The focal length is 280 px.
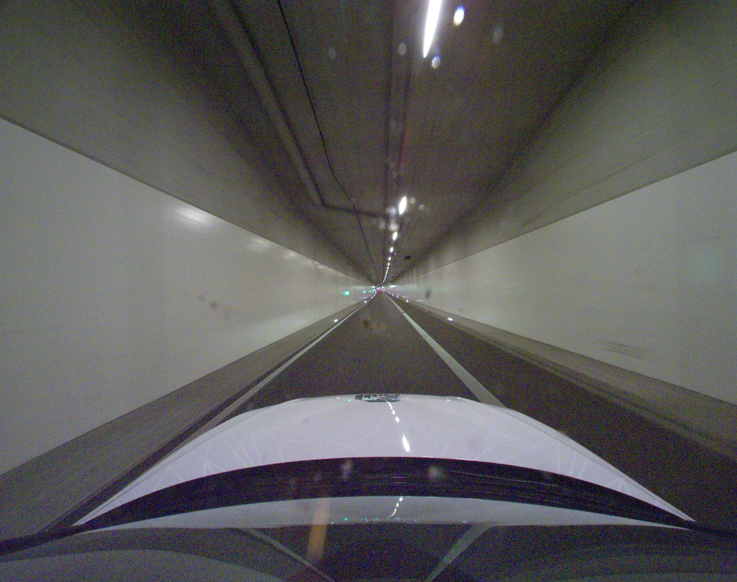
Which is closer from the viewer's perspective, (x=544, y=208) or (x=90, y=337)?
(x=90, y=337)

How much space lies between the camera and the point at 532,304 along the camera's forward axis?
25.5ft

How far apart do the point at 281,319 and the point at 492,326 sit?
25.5 ft

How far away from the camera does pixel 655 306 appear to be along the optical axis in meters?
4.30

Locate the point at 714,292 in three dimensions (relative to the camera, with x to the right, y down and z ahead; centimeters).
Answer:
(437, 4, 354)

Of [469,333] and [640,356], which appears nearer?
[640,356]

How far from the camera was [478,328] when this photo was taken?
10.4 meters

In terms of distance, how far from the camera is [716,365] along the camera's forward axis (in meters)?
3.54

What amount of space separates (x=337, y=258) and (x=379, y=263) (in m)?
15.0

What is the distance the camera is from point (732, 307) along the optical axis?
3.35 metres

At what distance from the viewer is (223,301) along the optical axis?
5696 millimetres

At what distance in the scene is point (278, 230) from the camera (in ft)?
29.2

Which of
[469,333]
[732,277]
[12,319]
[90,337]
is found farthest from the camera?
[469,333]

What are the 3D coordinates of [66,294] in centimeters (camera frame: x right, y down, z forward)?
(-317, 5, 284)

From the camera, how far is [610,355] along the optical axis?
5.20m

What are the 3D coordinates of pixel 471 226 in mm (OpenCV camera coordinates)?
(4504, -2862, 12655)

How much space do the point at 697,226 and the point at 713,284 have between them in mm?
774

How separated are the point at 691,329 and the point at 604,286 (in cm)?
158

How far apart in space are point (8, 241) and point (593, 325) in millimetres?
8350

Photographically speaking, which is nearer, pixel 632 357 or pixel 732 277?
pixel 732 277

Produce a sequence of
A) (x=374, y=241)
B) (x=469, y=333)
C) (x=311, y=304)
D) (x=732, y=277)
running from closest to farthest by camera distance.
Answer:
(x=732, y=277), (x=469, y=333), (x=311, y=304), (x=374, y=241)

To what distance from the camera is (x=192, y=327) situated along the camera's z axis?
15.4 ft

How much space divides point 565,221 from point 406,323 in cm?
783
